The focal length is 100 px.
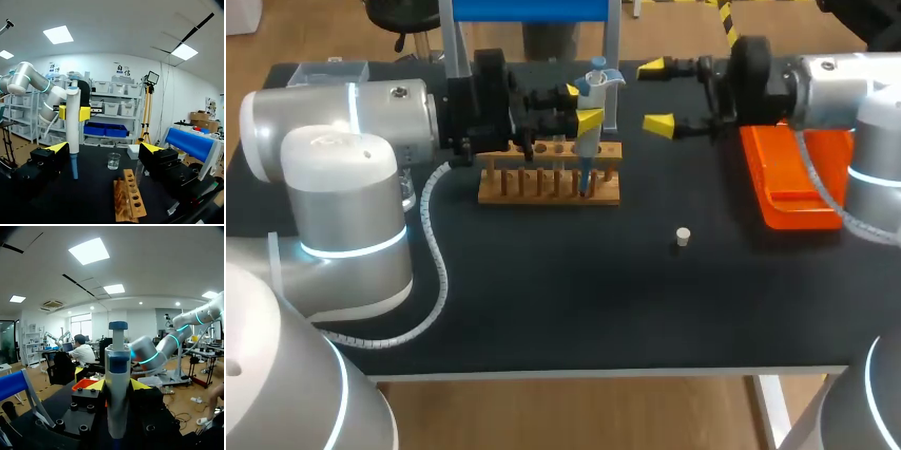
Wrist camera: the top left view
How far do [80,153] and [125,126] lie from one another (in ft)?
6.359

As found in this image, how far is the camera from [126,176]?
0.313 metres

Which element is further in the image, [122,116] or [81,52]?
[81,52]

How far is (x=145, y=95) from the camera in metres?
2.063

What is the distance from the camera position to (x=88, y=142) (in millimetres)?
2034

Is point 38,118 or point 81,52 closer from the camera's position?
point 38,118

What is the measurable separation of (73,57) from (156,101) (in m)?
2.679

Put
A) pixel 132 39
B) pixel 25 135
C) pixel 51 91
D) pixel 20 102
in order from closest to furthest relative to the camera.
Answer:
pixel 51 91 → pixel 132 39 → pixel 25 135 → pixel 20 102

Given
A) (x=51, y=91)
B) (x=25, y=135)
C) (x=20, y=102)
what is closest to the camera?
(x=51, y=91)

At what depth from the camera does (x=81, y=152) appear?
2.073 feet

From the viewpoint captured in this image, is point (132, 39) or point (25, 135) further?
point (25, 135)

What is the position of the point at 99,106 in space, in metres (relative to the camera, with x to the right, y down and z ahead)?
(-0.225, -0.102, 1.856)

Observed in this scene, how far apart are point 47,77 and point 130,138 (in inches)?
109.66

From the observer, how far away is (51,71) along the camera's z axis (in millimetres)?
2329

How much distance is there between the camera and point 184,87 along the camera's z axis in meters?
2.560

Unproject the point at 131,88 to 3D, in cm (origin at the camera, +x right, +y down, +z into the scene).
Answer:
(39.6, -47.4, 193.4)

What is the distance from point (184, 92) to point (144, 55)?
178.3 centimetres

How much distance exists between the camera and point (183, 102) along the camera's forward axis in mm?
2573

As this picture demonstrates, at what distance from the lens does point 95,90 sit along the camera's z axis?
2.107m

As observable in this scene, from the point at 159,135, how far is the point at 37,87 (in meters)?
2.860

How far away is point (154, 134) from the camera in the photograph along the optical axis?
8.285 feet

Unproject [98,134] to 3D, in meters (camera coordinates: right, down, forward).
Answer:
(-0.266, 0.444, 1.883)

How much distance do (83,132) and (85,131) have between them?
0.083 metres
